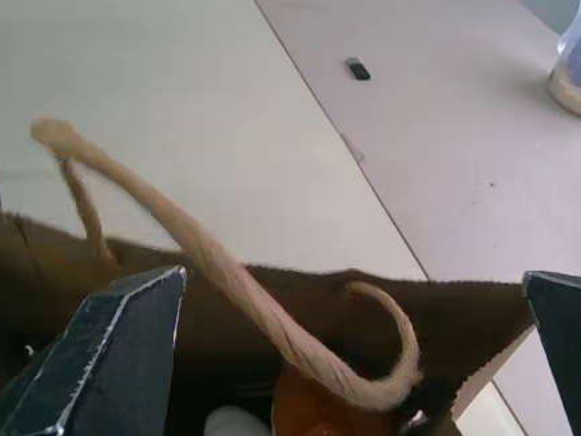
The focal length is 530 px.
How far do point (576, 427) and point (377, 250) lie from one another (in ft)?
0.875

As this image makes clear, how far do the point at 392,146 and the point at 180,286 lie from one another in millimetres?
349

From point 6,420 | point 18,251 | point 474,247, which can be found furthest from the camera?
point 474,247

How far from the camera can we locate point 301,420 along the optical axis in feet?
0.587

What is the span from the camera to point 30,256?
0.150m

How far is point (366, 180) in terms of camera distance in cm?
39.6

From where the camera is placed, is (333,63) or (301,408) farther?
(333,63)

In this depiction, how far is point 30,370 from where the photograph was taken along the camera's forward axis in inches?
2.60

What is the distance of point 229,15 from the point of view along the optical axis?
0.531 meters

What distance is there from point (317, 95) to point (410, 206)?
0.141m

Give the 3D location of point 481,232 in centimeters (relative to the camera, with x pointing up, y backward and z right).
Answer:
(-1.1, -37.7, 13.9)

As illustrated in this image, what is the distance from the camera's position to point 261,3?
0.563 meters

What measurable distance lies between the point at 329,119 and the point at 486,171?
13.8 centimetres

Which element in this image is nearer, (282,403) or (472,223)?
(282,403)

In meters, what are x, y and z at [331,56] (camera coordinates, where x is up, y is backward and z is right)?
(0.157, -0.514, 0.041)

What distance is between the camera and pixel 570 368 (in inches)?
3.36

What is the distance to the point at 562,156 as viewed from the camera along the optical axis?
1.544ft

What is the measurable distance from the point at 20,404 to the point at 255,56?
459 mm

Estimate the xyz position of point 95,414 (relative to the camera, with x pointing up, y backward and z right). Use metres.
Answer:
(-0.023, -0.064, -0.023)

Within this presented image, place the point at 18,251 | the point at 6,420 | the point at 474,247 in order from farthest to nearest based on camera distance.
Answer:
the point at 474,247, the point at 18,251, the point at 6,420

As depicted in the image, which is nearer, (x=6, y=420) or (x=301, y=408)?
(x=6, y=420)

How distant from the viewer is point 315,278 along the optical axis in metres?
0.161

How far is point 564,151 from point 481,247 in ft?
0.602
